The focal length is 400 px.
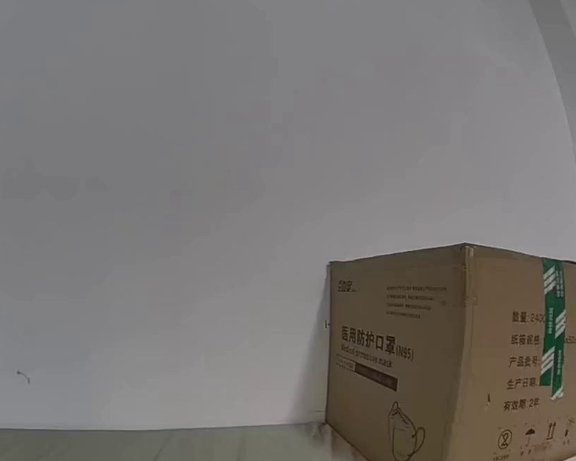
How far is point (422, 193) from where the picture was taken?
1.347 metres

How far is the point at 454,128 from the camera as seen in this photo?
4.676ft

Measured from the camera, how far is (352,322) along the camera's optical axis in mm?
1069

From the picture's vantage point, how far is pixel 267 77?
1.255 m

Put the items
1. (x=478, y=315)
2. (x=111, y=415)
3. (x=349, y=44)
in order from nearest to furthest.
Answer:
(x=478, y=315) < (x=111, y=415) < (x=349, y=44)

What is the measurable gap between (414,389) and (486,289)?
253 millimetres

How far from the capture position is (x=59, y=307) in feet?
3.197

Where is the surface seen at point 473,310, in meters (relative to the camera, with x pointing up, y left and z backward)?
(-0.117, -0.331, -0.663)

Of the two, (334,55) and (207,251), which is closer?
(207,251)

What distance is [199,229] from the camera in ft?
3.702

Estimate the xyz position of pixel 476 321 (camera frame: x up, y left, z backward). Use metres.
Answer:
(-0.136, -0.340, -0.663)

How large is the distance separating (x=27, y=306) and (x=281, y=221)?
784 mm

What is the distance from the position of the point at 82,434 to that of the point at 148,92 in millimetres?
1029

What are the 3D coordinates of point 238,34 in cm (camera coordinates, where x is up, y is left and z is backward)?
(65.7, 12.3, -125.3)

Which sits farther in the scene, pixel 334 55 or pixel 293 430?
pixel 334 55

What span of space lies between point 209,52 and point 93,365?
1032 millimetres

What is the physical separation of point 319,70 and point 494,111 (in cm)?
74.3

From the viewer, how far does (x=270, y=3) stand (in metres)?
1.307

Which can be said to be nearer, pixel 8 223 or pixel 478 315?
pixel 478 315

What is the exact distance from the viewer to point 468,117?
1454mm

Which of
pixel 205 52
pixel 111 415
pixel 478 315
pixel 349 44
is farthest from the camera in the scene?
pixel 349 44

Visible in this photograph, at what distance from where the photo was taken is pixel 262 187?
3.937ft

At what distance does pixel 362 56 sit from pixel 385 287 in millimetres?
861
